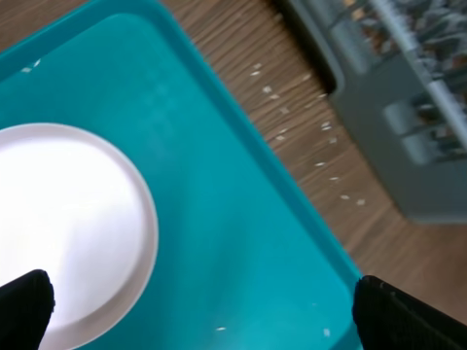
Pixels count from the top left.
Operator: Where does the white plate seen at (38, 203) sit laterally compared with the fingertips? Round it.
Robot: 14 centimeters left.
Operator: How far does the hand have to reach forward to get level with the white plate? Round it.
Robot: 16 centimeters.
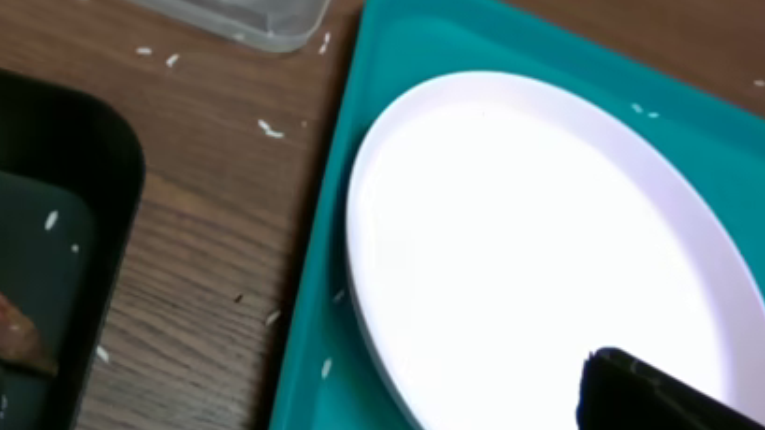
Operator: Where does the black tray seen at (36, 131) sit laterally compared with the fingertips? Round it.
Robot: 8 centimeters left.
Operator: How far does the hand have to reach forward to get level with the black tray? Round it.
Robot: 9 centimeters.
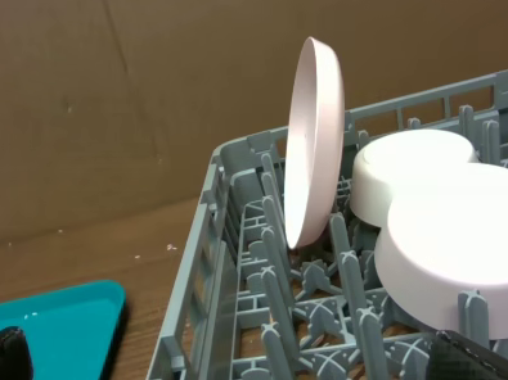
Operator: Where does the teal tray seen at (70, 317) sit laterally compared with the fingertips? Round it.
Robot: 17 centimeters left.
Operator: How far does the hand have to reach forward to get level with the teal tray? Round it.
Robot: 29 centimeters.
